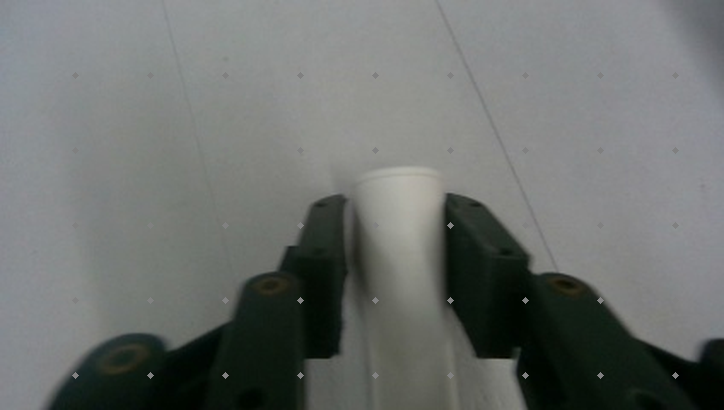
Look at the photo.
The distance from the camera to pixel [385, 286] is 8 cm.
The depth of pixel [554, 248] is 11 cm.
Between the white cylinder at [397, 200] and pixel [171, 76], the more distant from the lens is pixel [171, 76].
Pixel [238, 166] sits 12 cm from the camera.
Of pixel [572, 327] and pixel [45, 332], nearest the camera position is pixel [572, 327].
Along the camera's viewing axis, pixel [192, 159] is 12 cm out.
